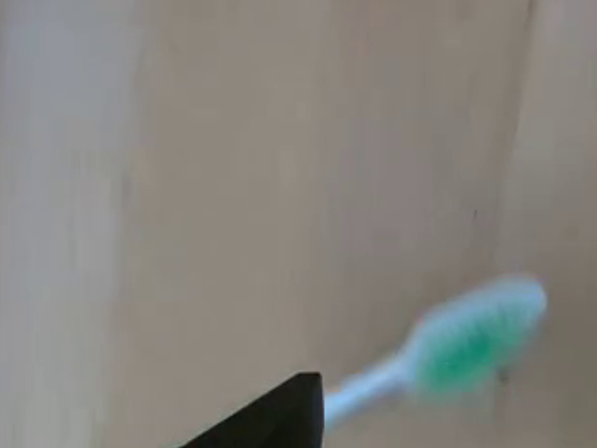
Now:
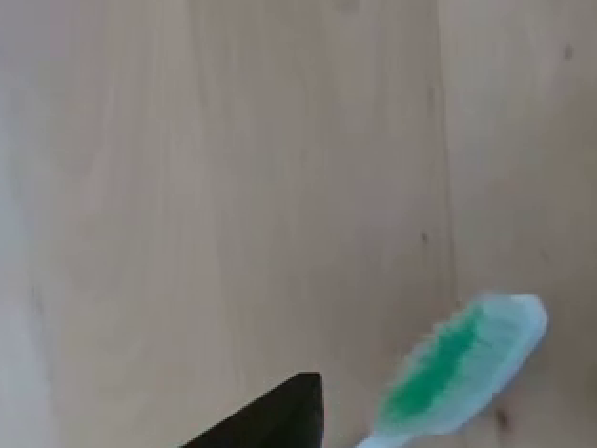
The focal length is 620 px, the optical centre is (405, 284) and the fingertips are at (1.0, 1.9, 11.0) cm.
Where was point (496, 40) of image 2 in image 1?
[568, 86]
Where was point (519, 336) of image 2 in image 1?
[525, 314]
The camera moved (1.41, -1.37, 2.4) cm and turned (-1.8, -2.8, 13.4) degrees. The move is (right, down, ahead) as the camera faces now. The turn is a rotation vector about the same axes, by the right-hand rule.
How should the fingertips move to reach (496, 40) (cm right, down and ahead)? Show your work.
Same point in image 1: (568, 86)
Lens distortion: small
With the camera's turn undone = (568, 86) rotated by (1.8, 2.8, -13.4) degrees = (548, 25)
Shift in x = 548 − 496 = 52 px
Pixels from centre = 548 − 405 = 143 px
Depth = (focal length × move right − pixels from centre × move ahead) / shift = (620 × 1.41 − 143 × 2.4) / 52 = (874.2 − 343.2) / 52 = 531 / 52 = 10.2 cm
Right of the camera = (x − centre x) × depth / focal length = (496 − 405) × 10.2 / 620 = 1.5 cm
Down from the camera = (y − centre y) × depth / focal length = (40 − 284) × 10.2 / 620 = -4.0 cm
Offset = (right, down, depth) − fingertips = (1.5, -4.0, 10.2) − (1.0, 1.9, 11.0) = (0.5, -5.9, -0.8) cm
Would the fingertips close on that exact spot? no
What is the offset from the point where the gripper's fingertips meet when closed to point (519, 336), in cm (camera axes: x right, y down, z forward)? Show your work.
Same point in image 1: (525, 314)
Lens distortion: small
With the camera's turn undone = (525, 314) rotated by (1.8, 2.8, -13.4) degrees = (558, 262)
Shift in y = 262 − 336 = -74 px
Pixels from centre = 262 − 284 = -22 px
Depth = (focal length × move down − pixels from centre × move ahead) / shift = (620 × (-1.37) − (-22) × 2.4) / (-74) = (-849.4 − (-52.8)) / (-74) = -796.6 / (-74) = 10.8 cm
Right of the camera = (x − centre x) × depth / focal length = (519 − 405) × 10.8 / 620 = 2.0 cm
Down from the camera = (y − centre y) × depth / focal length = (336 − 284) × 10.8 / 620 = 0.9 cm
Offset = (right, down, depth) − fingertips = (2.0, 0.9, 10.8) − (1.0, 1.9, 11.0) = (1.0, -1.0, -0.2) cm
Would the fingertips close on that exact spot? yes
